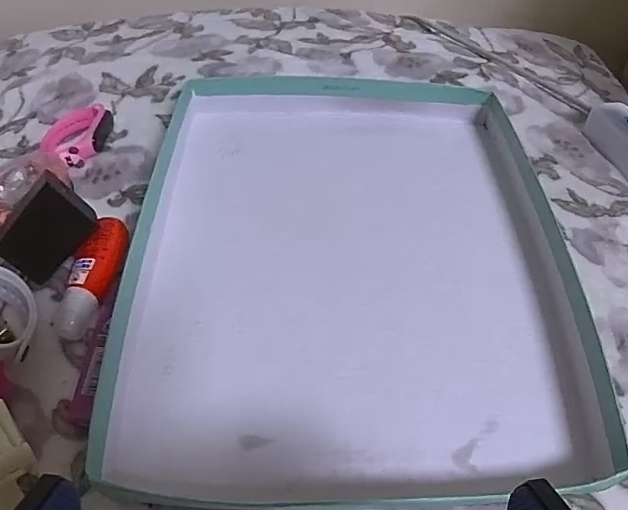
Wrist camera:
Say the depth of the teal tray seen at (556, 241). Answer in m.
0.275 meters.
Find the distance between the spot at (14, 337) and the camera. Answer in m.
0.244 meters.
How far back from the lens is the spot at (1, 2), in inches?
20.2 inches.
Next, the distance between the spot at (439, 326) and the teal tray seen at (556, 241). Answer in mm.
89 millimeters.
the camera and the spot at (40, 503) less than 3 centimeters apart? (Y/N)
N.
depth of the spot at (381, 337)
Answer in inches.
10.0 inches.
